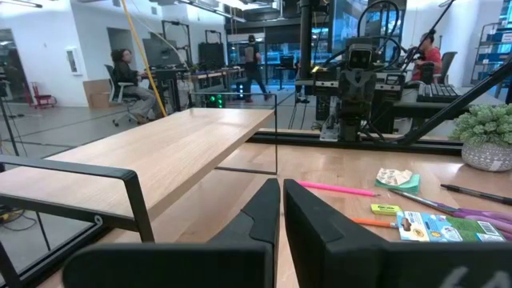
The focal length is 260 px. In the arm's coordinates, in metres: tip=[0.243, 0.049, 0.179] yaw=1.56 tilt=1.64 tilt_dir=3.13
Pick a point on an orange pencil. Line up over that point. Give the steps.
Orange pencil: pixel (390, 224)
Where the gripper would land: below the image
Error right in the image ≈ 0.181 m
Error up in the image ≈ 0.243 m
Image right, in the arm's axes = (cos(yaw), sin(yaw)) = (cos(1.56), sin(1.56)) = (0.011, 1.000)
Image up, in the arm's axes = (-sin(yaw), cos(yaw)) = (-1.000, 0.011)
Move = error right × image right + error up × image up = 0.181 × (0.011, 1.000) + 0.243 × (-1.000, 0.011) = (-0.241, 0.184) m
Goal = tip + move = (0.243, 0.049) + (-0.241, 0.184) = (0.002, 0.233) m
Length of the move = √((-0.241)² + 0.184²) = 0.303 m
Lined up to begin with (within 0.02 m)? 0.303 ≥ 0.02, so no
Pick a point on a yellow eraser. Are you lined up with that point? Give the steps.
Yellow eraser: pixel (382, 209)
Where the gripper would land: below the image
Error right in the image ≈ 0.188 m
Error up in the image ≈ 0.282 m
Image right, in the arm's axes = (cos(yaw), sin(yaw)) = (cos(1.56), sin(1.56)) = (0.011, 1.000)
Image up, in the arm's axes = (-sin(yaw), cos(yaw)) = (-1.000, 0.011)
Move = error right × image right + error up × image up = 0.188 × (0.011, 1.000) + 0.282 × (-1.000, 0.011) = (-0.280, 0.191) m
Goal = tip + move = (0.243, 0.049) + (-0.280, 0.191) = (-0.037, 0.240) m
Length of the move = √((-0.280)² + 0.191²) = 0.339 m
Lined up (within 0.02 m)? 0.339 ≥ 0.02, so no
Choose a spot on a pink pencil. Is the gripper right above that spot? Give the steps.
Pink pencil: pixel (353, 192)
Where the gripper would land: below the image
Error right in the image ≈ 0.161 m
Error up in the image ≈ 0.348 m
Image right, in the arm's axes = (cos(yaw), sin(yaw)) = (cos(1.56), sin(1.56)) = (0.011, 1.000)
Image up, in the arm's axes = (-sin(yaw), cos(yaw)) = (-1.000, 0.011)
Move = error right × image right + error up × image up = 0.161 × (0.011, 1.000) + 0.348 × (-1.000, 0.011) = (-0.346, 0.165) m
Goal = tip + move = (0.243, 0.049) + (-0.346, 0.165) = (-0.103, 0.214) m
Length of the move = √((-0.346)² + 0.165²) = 0.383 m
Lined up (within 0.02 m)? 0.383 ≥ 0.02, so no
